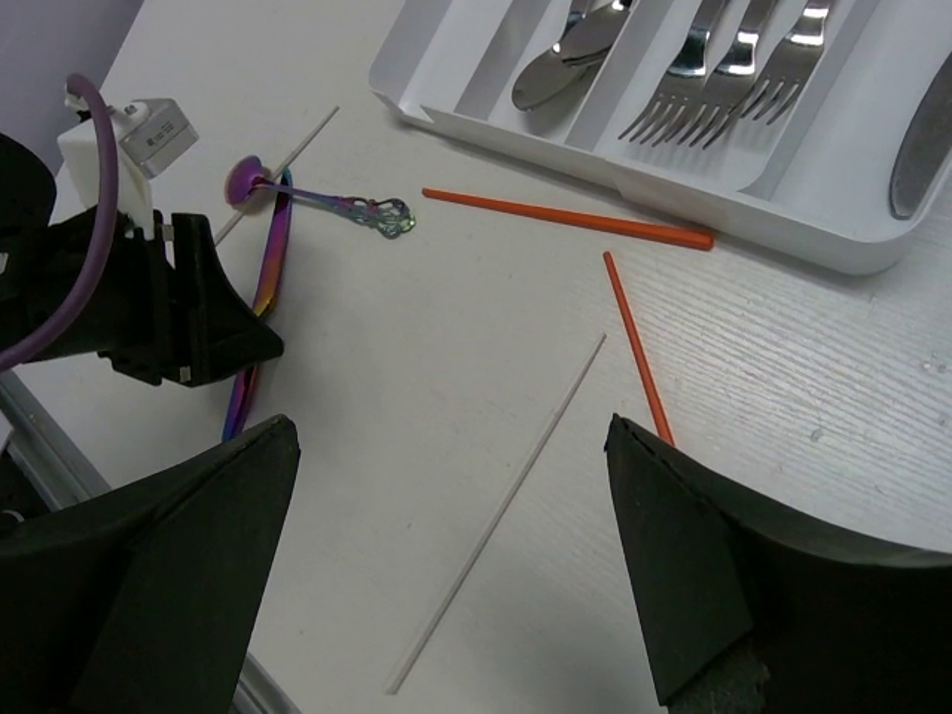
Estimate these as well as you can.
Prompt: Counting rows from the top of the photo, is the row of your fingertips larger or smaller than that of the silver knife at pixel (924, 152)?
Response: larger

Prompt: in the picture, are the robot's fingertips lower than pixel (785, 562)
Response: no

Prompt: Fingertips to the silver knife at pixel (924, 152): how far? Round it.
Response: 26 cm

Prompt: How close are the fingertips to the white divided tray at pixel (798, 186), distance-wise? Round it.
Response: 24 cm

